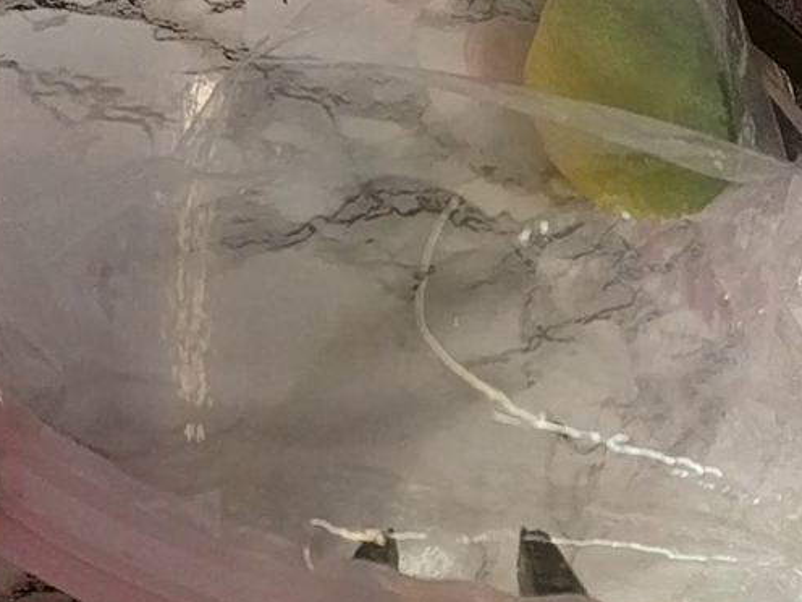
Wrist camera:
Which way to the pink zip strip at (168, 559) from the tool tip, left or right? left
